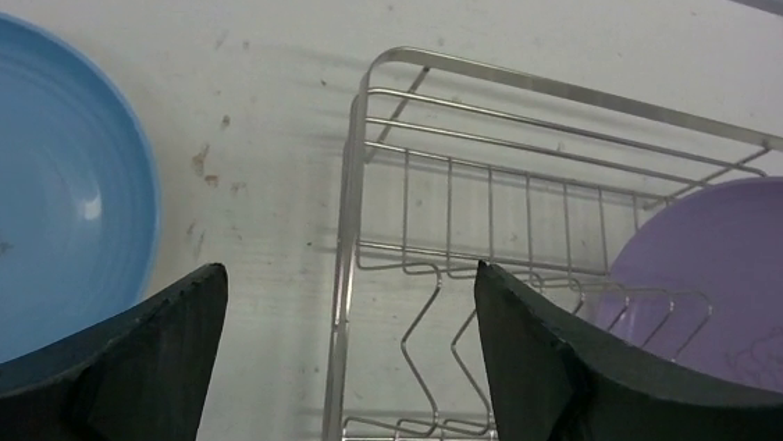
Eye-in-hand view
<question>If a marble started at the purple plate at (730, 248) and rolled straight toward the left edge of the photo, would it cross the photo's centre line?</question>
<answer>Yes</answer>
<question>Which way should the purple plate at (730, 248) slide to reach the farther side edge of the photo, right or left?</question>
<answer>Left</answer>
